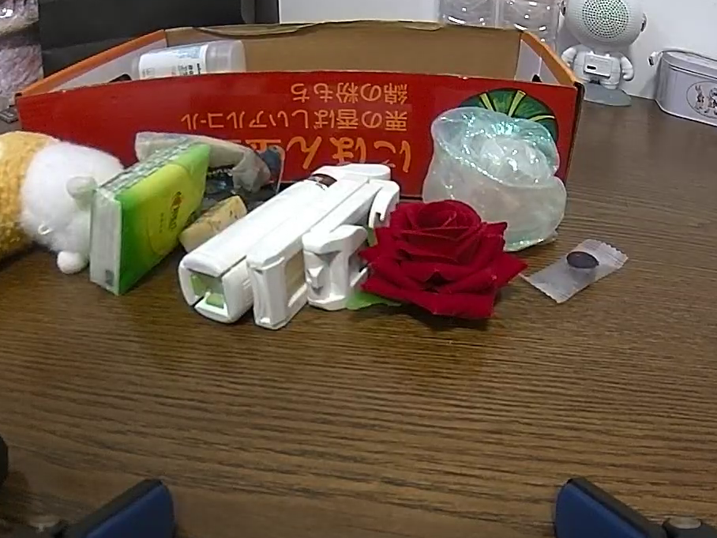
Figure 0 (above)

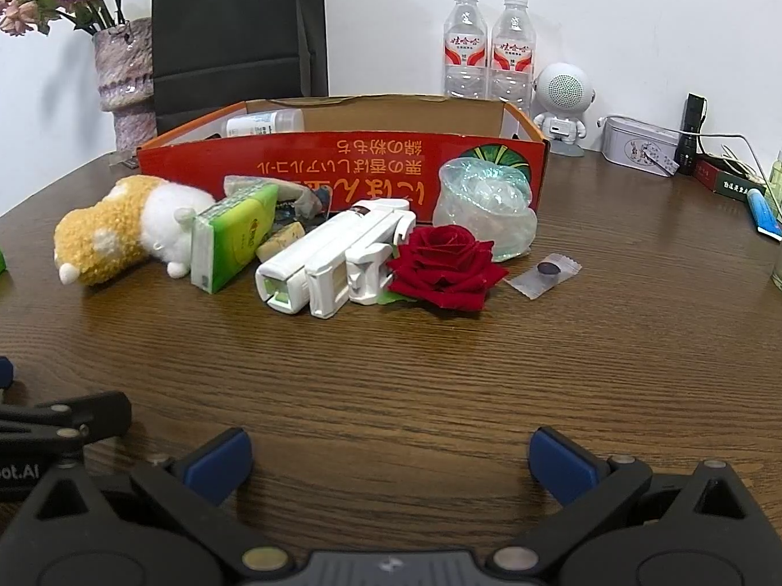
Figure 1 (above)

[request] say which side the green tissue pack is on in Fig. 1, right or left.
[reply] Left.
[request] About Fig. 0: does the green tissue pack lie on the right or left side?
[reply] Left.
